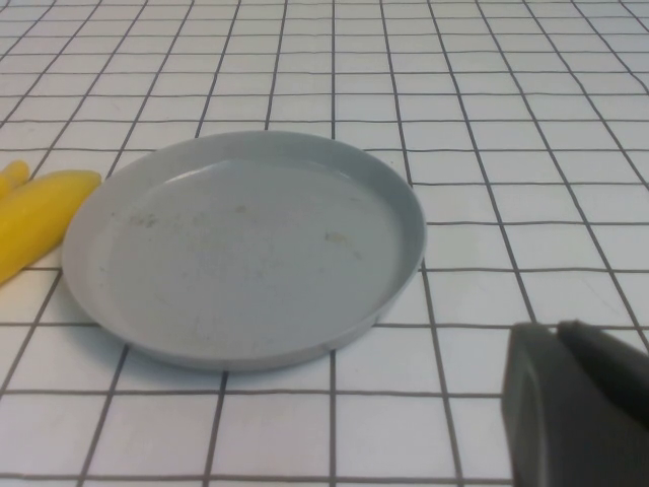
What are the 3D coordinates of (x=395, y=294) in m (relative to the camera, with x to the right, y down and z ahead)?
(0.037, 0.019, 0.310)

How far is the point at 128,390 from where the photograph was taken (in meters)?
0.28

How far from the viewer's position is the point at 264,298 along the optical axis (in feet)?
1.06

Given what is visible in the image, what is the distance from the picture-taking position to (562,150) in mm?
449

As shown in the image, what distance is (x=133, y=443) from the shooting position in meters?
0.26

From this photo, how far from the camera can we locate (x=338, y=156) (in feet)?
1.34

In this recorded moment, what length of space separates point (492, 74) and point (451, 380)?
0.35 m

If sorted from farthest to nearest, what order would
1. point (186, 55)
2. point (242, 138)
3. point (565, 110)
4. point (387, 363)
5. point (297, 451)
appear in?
point (186, 55) → point (565, 110) → point (242, 138) → point (387, 363) → point (297, 451)

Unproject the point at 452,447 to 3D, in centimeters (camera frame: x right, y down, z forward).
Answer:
(5.5, 8.1, 26.1)

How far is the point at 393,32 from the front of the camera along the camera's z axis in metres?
0.62

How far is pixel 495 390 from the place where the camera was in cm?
28.4

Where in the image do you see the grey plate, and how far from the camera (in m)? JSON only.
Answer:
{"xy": [242, 255], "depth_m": 0.351}

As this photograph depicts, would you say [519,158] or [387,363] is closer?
[387,363]

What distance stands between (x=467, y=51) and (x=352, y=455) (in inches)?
17.67

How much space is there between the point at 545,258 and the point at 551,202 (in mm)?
59

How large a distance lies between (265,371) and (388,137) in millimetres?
237

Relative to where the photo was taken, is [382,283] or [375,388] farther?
[382,283]

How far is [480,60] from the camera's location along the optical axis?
571 millimetres
